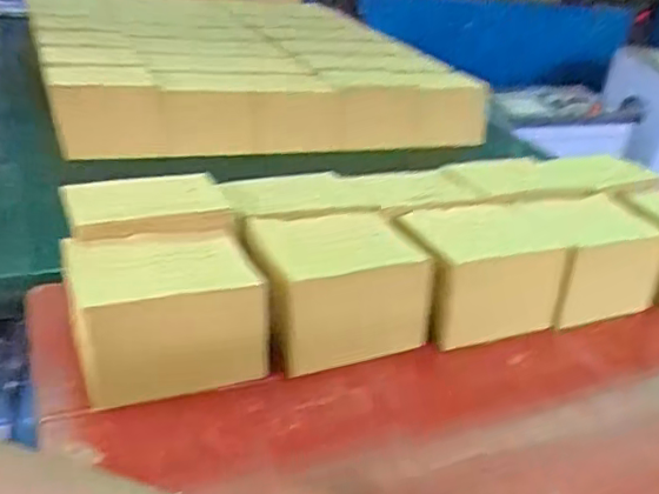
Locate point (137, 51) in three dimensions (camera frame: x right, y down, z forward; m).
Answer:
(-0.357, -0.363, 1.251)

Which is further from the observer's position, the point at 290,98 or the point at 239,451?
the point at 290,98

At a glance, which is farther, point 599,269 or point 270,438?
point 599,269

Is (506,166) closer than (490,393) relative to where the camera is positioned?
No

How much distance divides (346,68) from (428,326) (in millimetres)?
830

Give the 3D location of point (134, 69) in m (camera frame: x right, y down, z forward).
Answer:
(-0.337, -0.307, 1.168)

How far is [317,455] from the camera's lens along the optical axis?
59.9 centimetres

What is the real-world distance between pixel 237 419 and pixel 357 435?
0.364ft

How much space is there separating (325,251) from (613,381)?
0.361 m

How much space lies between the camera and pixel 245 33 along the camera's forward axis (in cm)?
157.9

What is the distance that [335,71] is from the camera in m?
1.379

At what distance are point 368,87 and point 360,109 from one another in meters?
0.071

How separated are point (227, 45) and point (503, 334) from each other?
3.175 ft

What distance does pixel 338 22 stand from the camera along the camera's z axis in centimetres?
202.6

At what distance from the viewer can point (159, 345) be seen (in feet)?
2.040

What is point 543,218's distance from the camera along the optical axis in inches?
33.71

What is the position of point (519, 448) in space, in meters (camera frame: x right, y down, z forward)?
(0.173, 0.183, 0.613)

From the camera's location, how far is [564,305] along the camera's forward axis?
2.699ft

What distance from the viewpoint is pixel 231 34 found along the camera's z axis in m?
1.505

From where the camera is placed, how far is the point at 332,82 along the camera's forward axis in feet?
4.397

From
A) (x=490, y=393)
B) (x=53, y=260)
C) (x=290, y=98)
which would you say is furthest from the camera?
(x=290, y=98)

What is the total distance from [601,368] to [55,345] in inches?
25.06

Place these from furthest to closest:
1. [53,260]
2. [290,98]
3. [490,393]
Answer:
[290,98] > [53,260] > [490,393]
